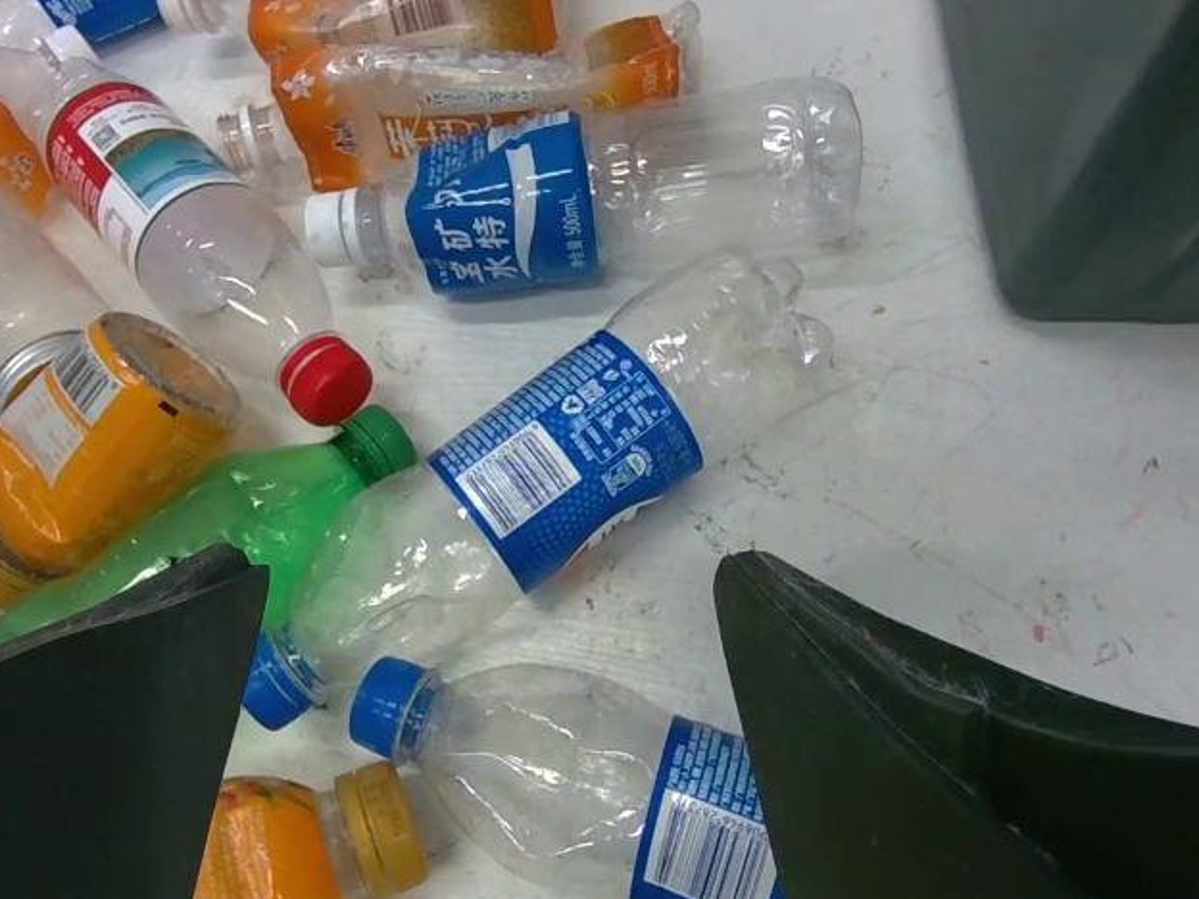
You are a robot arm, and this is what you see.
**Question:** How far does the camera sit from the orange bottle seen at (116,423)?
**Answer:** approx. 28.3 cm

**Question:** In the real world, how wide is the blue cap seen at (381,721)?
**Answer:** approx. 2.2 cm

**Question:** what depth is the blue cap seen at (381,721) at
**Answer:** approx. 25.7 cm

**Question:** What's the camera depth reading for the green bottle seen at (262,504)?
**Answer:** approx. 28.6 cm

